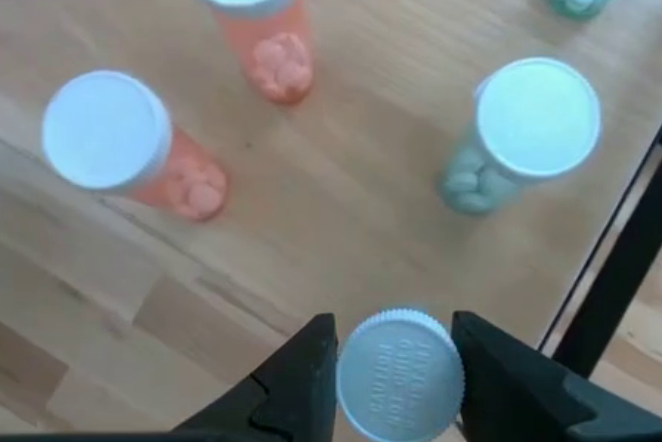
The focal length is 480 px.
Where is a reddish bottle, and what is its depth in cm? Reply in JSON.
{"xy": [118, 153], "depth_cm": 10.2}
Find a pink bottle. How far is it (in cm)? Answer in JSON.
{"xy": [257, 8], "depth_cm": 10.5}
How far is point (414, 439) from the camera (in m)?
0.094
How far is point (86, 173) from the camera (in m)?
0.101
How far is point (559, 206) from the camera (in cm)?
16.1
